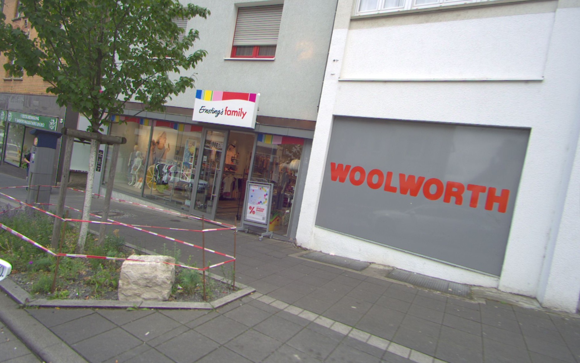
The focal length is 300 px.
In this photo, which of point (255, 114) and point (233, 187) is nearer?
point (255, 114)

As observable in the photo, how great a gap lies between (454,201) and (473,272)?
1.22 m

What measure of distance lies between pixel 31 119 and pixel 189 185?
10516mm

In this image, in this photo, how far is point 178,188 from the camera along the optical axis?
10.2m

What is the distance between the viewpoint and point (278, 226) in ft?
28.5

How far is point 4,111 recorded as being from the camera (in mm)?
16245

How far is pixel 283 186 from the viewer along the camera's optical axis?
10.4 m

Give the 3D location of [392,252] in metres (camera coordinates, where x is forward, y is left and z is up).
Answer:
(5.94, -2.02, -1.20)

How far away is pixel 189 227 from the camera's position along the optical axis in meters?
7.66

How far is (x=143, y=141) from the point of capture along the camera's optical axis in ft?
37.6

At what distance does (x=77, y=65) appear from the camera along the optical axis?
385cm

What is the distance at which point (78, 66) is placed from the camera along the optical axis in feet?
14.5

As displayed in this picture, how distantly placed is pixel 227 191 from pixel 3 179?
1152 cm

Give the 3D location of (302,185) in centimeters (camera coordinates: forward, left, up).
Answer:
(707, -27, 9)

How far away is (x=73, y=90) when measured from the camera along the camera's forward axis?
144 inches

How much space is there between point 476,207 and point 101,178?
11.5m

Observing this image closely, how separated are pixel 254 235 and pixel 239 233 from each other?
0.38 metres

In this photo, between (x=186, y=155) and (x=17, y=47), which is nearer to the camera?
(x=17, y=47)

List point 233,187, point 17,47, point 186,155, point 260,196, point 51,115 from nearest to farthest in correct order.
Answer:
point 17,47, point 260,196, point 186,155, point 233,187, point 51,115

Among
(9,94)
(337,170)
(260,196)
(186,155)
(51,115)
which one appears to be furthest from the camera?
(9,94)

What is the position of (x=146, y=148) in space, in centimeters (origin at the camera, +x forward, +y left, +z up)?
(1143, 554, 153)

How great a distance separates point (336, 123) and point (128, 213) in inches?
253

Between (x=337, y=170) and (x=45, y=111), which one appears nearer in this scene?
(x=337, y=170)
